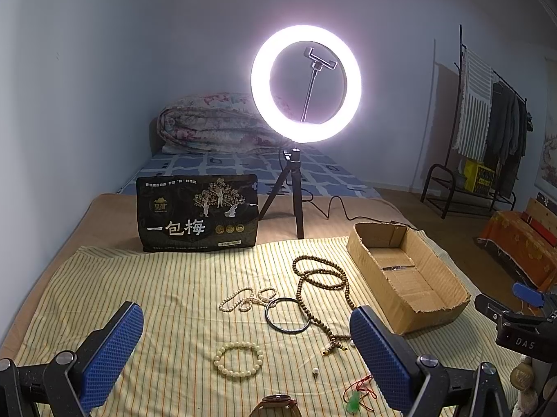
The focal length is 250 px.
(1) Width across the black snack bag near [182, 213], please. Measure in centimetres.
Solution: Probably around 14.5 centimetres.
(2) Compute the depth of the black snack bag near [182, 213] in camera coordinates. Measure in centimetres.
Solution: Maybe 46.8 centimetres.
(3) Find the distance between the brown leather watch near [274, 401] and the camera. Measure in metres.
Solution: Close to 0.236 metres.
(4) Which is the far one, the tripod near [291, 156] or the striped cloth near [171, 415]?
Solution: The tripod is further away.
